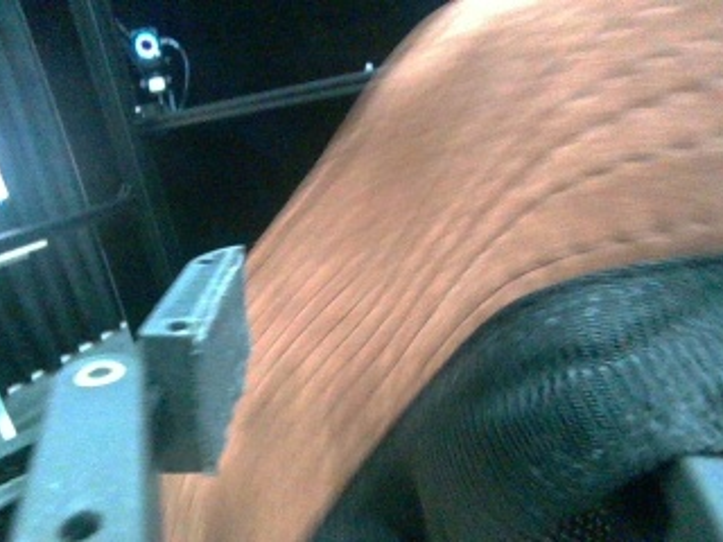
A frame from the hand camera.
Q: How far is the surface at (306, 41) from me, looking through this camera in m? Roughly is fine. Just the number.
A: 1.5
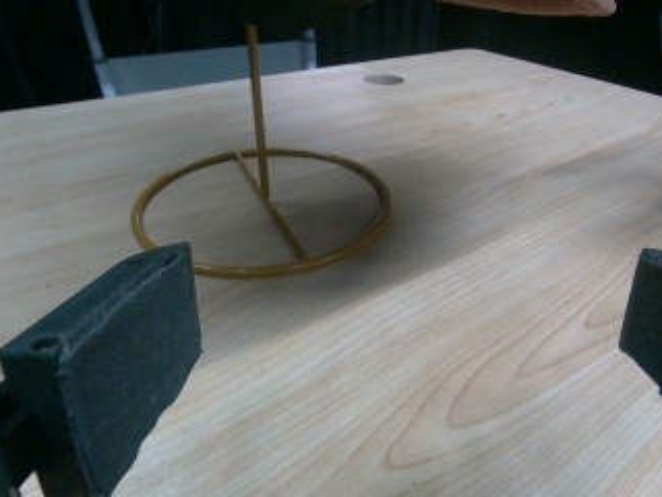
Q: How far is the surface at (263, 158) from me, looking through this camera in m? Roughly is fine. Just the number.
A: 0.3
